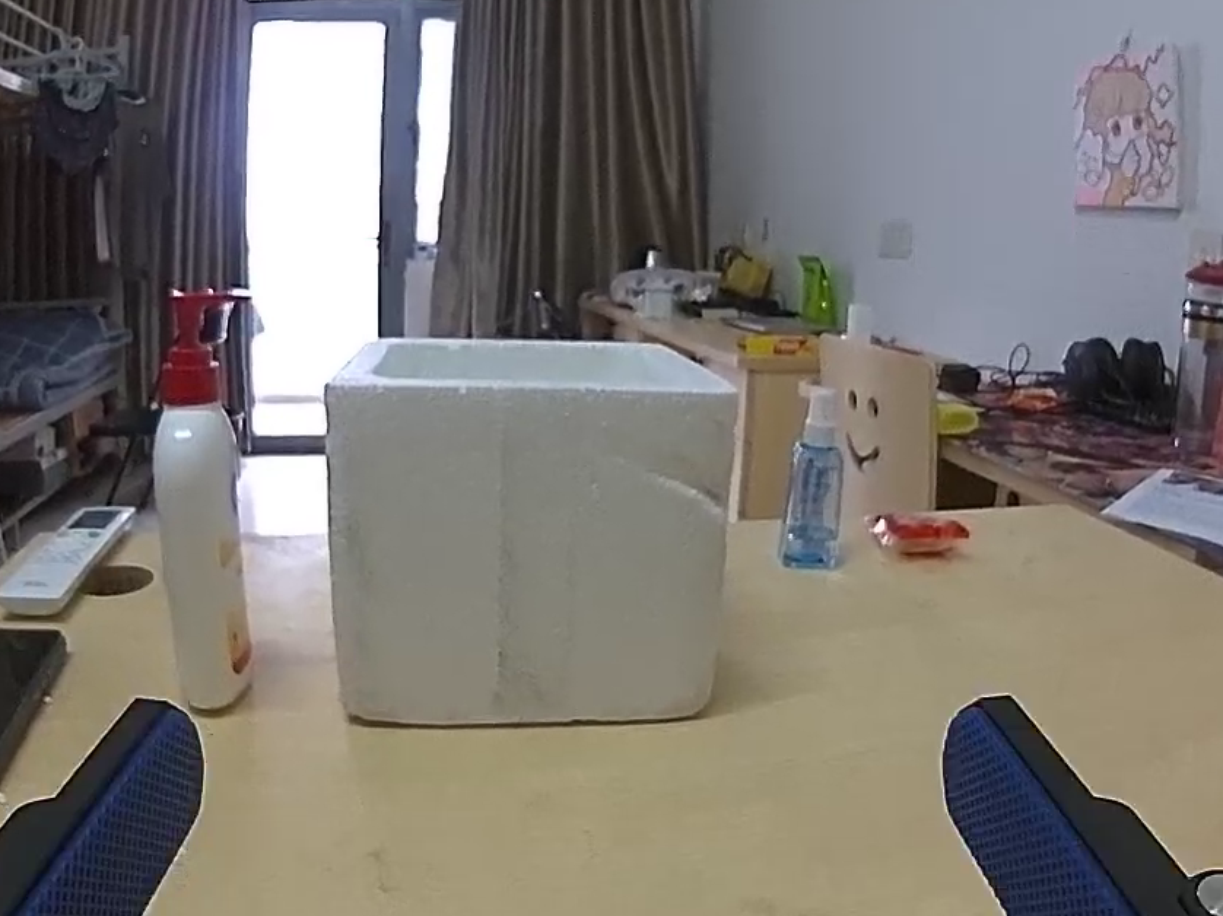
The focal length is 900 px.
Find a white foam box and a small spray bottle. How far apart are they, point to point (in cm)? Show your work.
White foam box: pixel (530, 527), depth ≈ 38.5 cm
Small spray bottle: pixel (816, 480), depth ≈ 62.3 cm
Offset across the image ≈ 19.2 cm
Depth offset = 62.3 - 38.5 = 23.8 cm
Distance = √(offset across the image² + depth offset²) = √(19.2² + 23.8²) = 30.6 cm
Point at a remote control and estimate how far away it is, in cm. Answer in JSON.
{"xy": [63, 557], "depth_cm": 53.2}
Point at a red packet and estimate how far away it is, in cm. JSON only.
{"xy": [918, 537], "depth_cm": 64.3}
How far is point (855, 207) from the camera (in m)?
2.499
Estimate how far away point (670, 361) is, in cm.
48.2
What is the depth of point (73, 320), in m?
3.220
